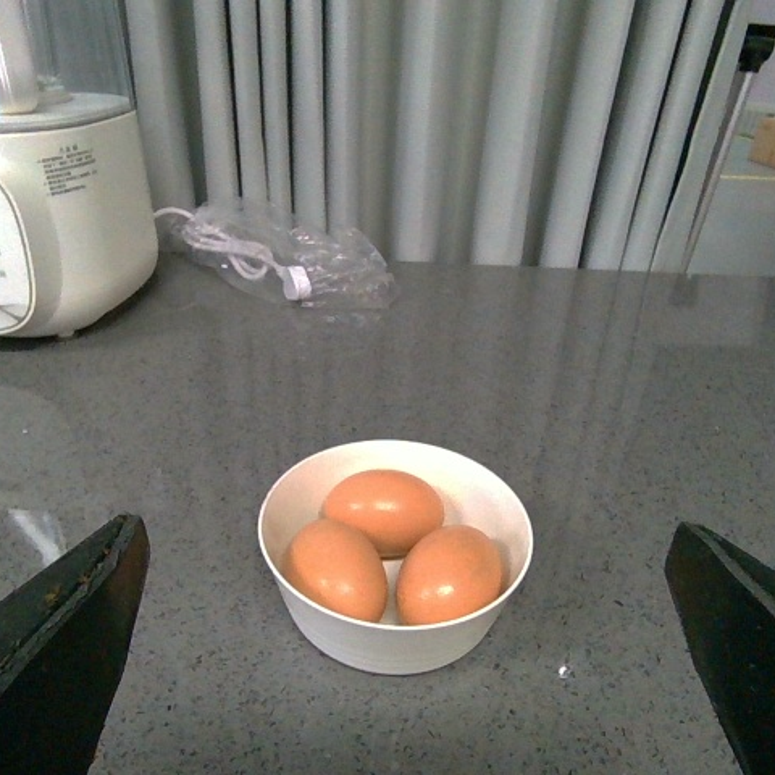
With the gripper fingers opening to 0.09 m, is the egg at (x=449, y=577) too wide to fit between them? Return a boolean. Answer: False
To move the egg at (x=449, y=577) onto the spot where the white bowl at (x=385, y=646) is, which way and how far in camera left/right, up/down and forward/back? A rough figure will do. Answer: 0.03 m to the left; 0.03 m down; 0.00 m back.
